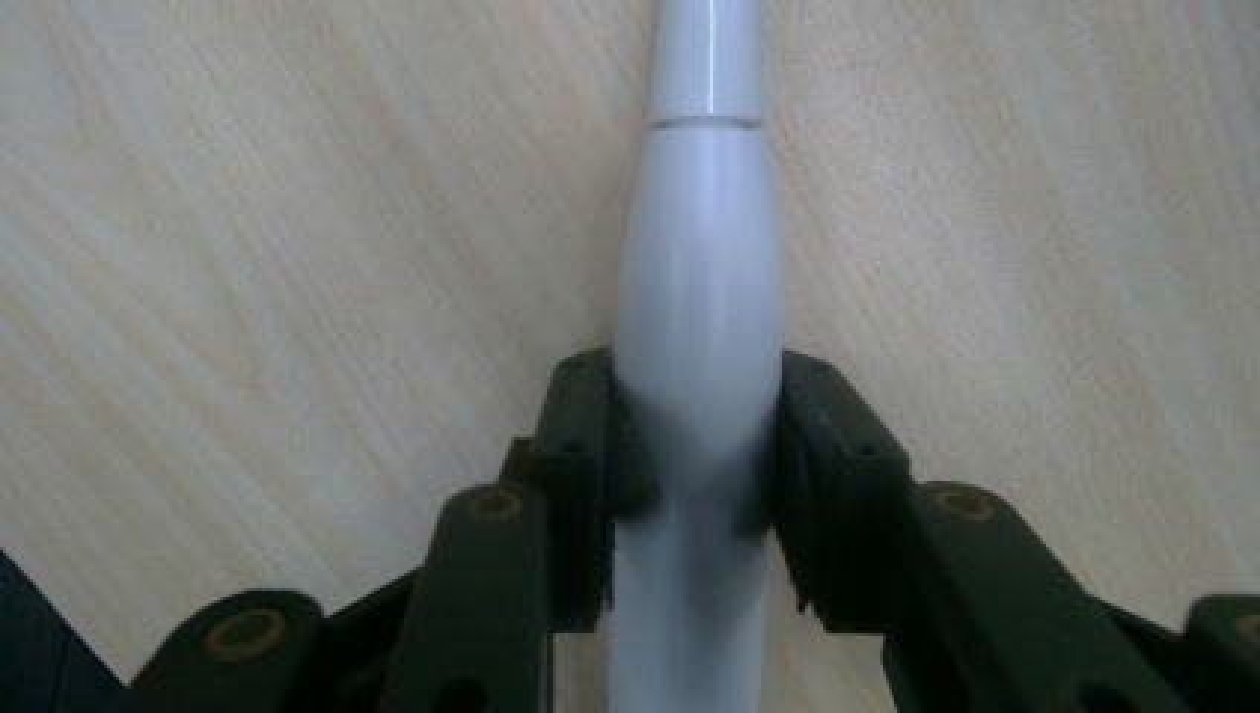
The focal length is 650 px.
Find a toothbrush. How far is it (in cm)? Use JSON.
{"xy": [696, 343], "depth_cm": 8.0}
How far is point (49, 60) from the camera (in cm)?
10.1
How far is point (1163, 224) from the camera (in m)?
0.102
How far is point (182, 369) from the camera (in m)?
0.113
